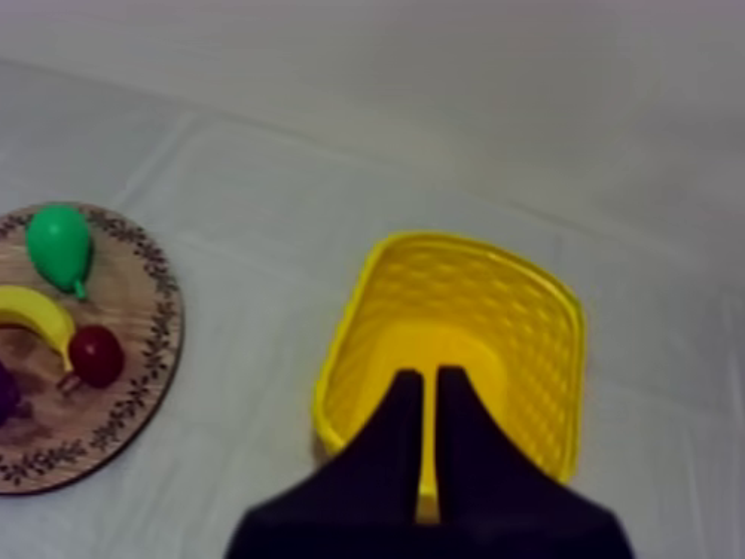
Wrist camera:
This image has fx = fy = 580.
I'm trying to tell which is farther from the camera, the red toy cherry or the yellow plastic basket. yellow plastic basket
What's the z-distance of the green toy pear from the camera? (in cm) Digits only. 42.2
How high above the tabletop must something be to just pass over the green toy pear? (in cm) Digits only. 5.9
